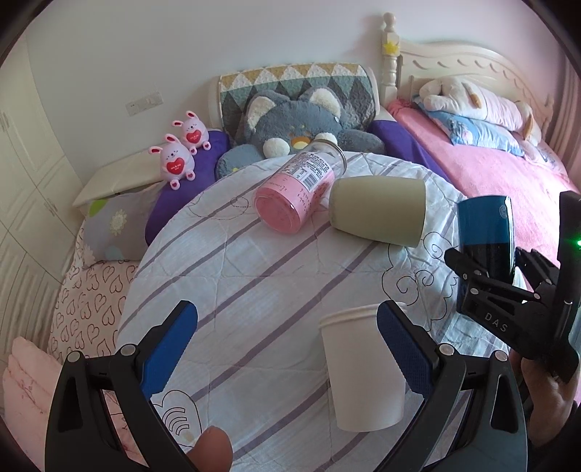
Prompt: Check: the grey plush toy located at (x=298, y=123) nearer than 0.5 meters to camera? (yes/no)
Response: no

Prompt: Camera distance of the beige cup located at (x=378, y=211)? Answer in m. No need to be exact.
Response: approximately 0.21 meters

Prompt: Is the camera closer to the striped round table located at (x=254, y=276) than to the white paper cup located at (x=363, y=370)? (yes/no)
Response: no

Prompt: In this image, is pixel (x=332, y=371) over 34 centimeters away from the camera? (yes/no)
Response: no

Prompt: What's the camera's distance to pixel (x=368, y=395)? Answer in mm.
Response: approximately 118 millimeters

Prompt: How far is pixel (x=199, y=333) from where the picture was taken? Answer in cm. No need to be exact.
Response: approximately 20 centimeters

